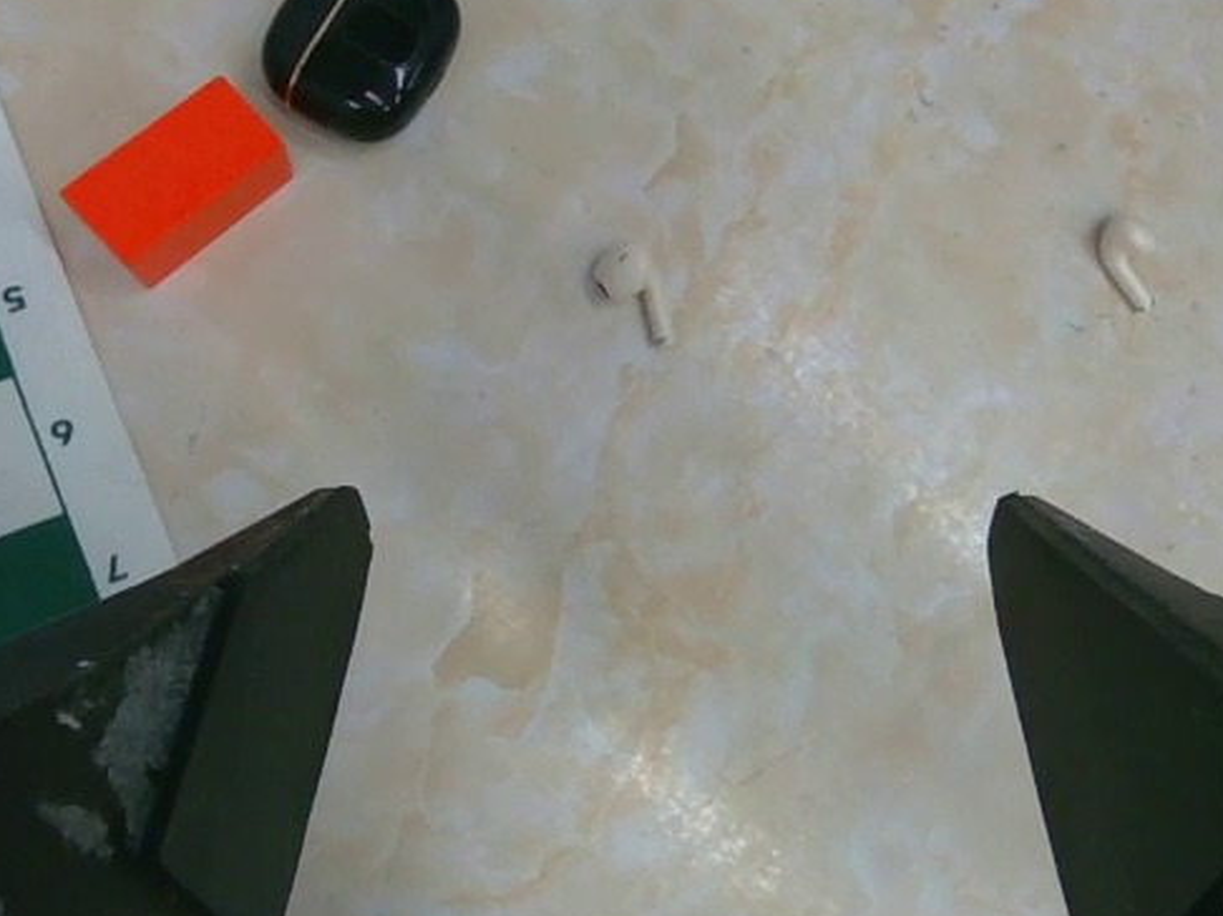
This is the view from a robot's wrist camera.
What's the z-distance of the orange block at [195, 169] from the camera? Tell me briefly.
The distance between the lens and the orange block at [195, 169] is 27.3 cm.

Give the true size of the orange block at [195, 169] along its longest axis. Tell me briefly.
Judging from the image, the orange block at [195, 169] is about 4.9 cm long.

